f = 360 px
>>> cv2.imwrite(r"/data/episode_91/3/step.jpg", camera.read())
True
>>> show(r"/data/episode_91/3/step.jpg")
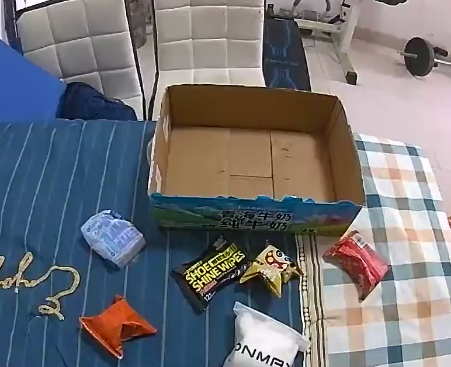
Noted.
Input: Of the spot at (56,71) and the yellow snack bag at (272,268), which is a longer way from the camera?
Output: The spot at (56,71).
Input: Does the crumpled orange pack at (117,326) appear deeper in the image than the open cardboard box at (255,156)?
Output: No.
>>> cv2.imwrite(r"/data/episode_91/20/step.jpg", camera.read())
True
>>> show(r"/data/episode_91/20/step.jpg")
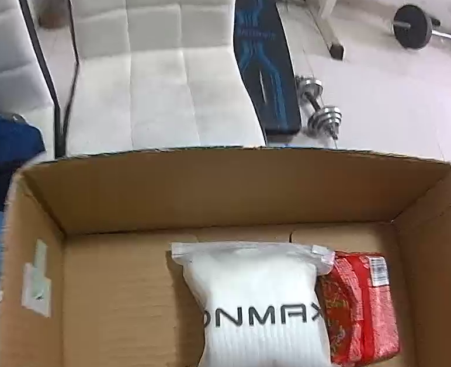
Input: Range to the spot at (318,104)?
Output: 135.3 cm.
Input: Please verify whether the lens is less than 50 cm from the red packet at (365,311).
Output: Yes.
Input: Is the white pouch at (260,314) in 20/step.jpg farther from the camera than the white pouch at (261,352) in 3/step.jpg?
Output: No.
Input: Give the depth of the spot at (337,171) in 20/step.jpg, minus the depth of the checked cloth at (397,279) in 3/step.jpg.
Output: -31.6 cm.
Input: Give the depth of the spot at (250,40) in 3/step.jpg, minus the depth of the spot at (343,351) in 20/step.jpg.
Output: 102.9 cm.
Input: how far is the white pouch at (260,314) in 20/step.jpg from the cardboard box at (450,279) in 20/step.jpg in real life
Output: 17.1 cm.
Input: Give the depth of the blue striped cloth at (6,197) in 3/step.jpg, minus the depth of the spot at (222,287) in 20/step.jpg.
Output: 36.9 cm.
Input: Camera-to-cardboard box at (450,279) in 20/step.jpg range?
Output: 25.3 cm.
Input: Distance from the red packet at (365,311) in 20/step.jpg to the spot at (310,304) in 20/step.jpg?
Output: 6.2 cm.
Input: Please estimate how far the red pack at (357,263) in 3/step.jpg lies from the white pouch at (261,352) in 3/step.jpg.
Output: 23.5 cm.
